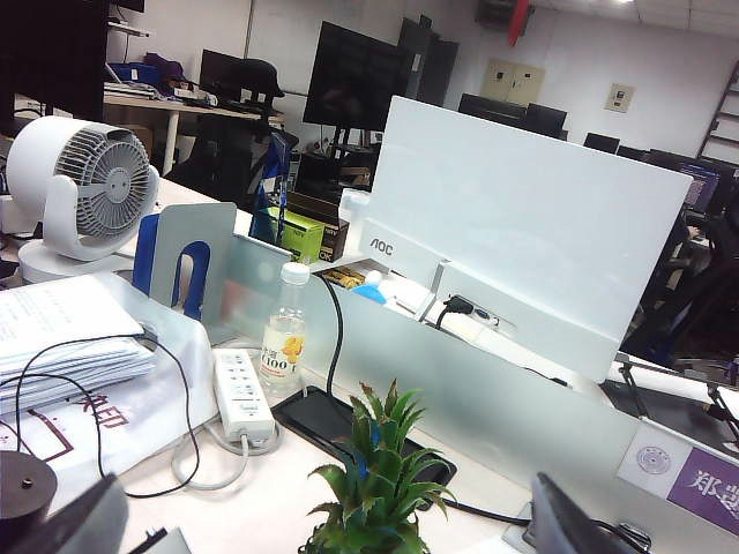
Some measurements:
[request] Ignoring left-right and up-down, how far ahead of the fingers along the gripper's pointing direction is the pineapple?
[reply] Around 5.8 in to go.
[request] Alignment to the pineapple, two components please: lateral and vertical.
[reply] Move the gripper 0.2 in right and 9.2 in down.
